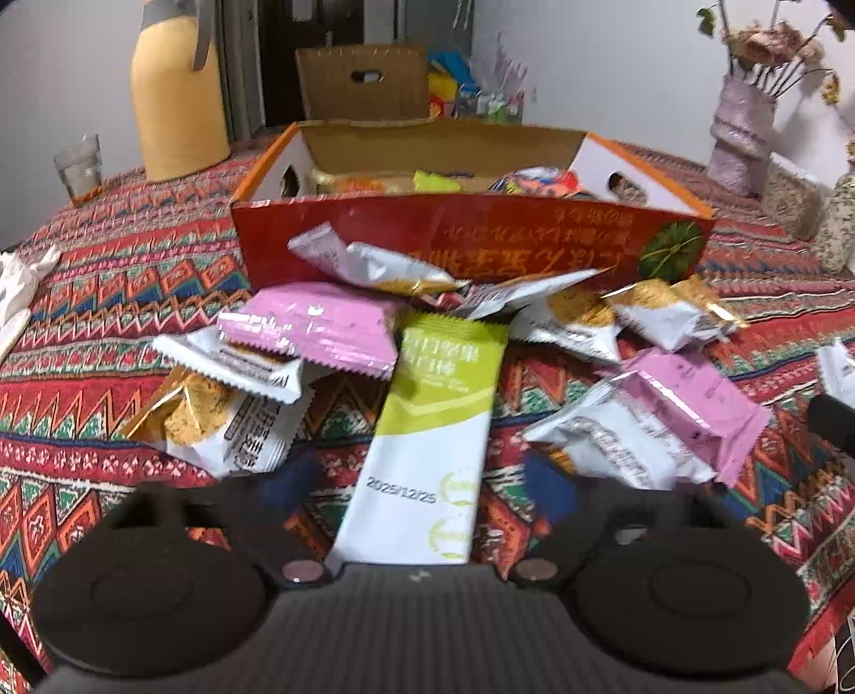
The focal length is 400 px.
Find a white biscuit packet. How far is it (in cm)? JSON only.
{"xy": [225, 422], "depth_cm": 14.9}
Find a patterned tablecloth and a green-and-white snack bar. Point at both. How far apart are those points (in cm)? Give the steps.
Patterned tablecloth: pixel (107, 299), depth: about 24.4 cm
Green-and-white snack bar: pixel (433, 427), depth: about 15.2 cm
Difference across the image: about 26.5 cm
Depth difference = 24.4 - 15.2 = 9.2 cm
Straight-line distance = sqrt(difference across the image^2 + depth difference^2) = sqrt(26.5^2 + 9.2^2) = 28.1 cm
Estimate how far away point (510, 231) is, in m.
0.217
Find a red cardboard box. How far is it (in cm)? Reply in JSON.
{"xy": [471, 240], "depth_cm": 22.0}
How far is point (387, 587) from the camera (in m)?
0.056
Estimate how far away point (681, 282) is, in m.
0.243
